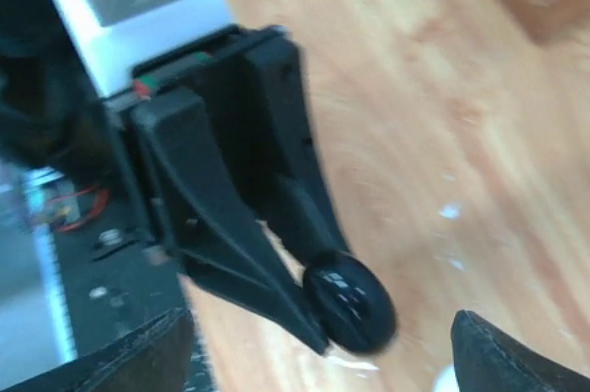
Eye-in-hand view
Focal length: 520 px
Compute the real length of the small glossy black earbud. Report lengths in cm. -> I'd put the small glossy black earbud at 4 cm.
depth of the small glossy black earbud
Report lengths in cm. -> 20 cm.
